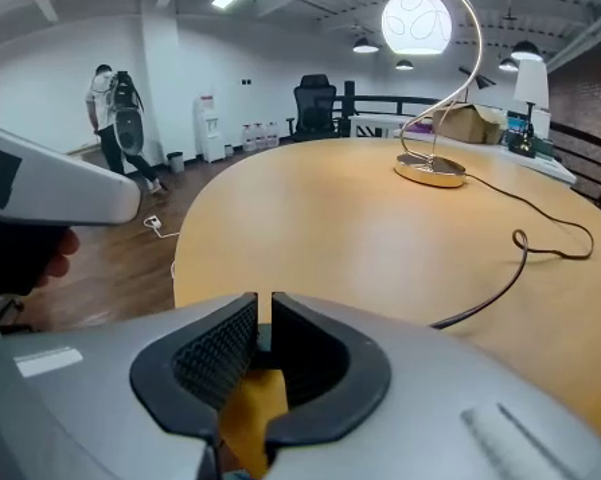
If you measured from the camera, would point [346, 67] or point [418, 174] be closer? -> Point [418, 174].
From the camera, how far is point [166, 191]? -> 81.7 inches.
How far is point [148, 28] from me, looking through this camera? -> 53.5 inches.
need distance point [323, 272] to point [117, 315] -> 49.0 inches.
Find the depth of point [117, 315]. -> 32.9 inches.
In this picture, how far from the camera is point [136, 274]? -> 42.1 inches.
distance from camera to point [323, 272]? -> 7.5 inches.
